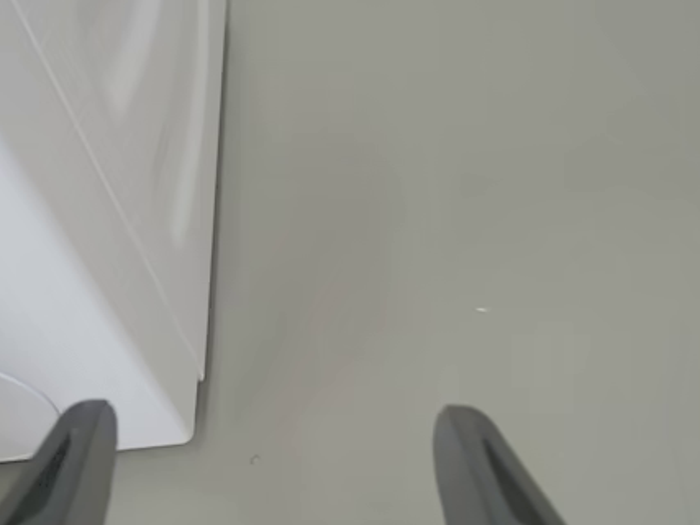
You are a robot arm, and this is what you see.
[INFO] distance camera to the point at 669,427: 39.2 centimeters
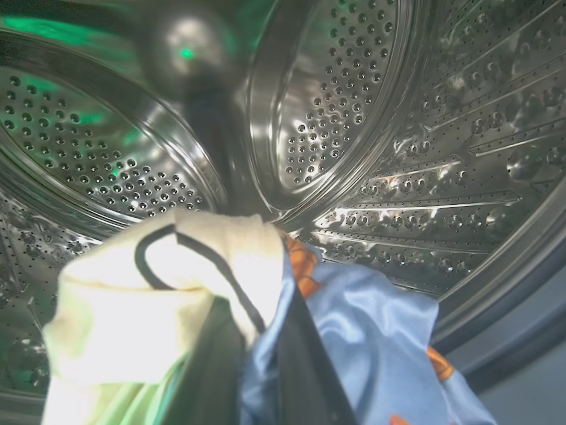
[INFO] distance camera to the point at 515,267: 13.4 centimeters
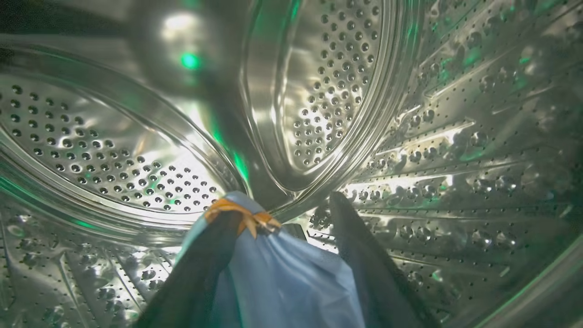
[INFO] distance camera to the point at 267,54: 22.8 centimeters
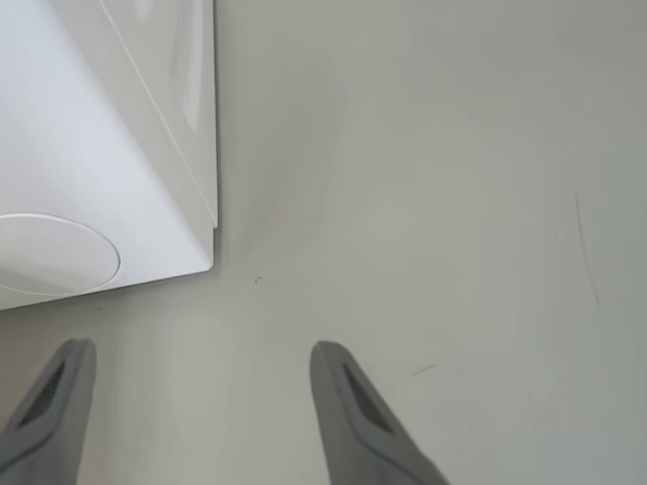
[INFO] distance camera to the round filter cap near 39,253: 32.9 centimeters
